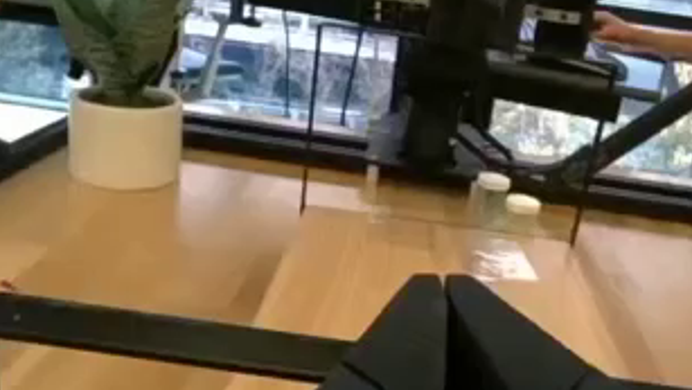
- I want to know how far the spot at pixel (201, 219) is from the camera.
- 60.9cm.
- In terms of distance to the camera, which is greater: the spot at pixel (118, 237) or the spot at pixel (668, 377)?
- the spot at pixel (118, 237)
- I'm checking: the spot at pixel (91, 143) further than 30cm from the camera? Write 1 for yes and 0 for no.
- 1
